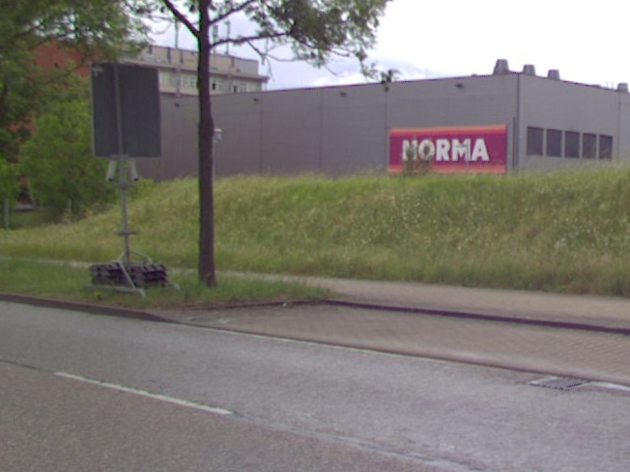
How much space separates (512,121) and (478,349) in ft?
197

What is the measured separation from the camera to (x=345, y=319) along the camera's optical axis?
14.6 m

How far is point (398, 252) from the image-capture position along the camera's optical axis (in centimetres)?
2245

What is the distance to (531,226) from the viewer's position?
21080mm

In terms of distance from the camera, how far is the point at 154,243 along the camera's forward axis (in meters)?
30.7

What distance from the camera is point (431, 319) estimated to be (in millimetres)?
14040

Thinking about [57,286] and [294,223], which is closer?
[57,286]

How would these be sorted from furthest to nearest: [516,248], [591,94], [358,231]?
1. [591,94]
2. [358,231]
3. [516,248]

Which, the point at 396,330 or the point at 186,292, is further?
the point at 186,292

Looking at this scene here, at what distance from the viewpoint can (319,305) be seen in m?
15.9

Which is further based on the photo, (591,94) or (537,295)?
(591,94)

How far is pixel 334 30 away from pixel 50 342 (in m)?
5.79

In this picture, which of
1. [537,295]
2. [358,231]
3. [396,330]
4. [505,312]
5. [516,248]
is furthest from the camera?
[358,231]

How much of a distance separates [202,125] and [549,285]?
6.44m

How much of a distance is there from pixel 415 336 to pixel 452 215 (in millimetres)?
10889

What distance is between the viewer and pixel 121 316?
15.9 m

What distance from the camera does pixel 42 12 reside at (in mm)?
17588

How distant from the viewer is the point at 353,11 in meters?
14.0

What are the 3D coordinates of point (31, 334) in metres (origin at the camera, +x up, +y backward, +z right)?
(-1.29, -14.29, -3.80)

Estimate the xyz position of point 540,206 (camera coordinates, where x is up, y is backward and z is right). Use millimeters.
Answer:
(656, -21767, 5217)

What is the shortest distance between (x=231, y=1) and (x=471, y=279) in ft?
21.4

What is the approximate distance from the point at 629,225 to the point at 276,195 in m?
14.5

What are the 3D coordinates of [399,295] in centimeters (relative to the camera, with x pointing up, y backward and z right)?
(-102, -1701, 151)
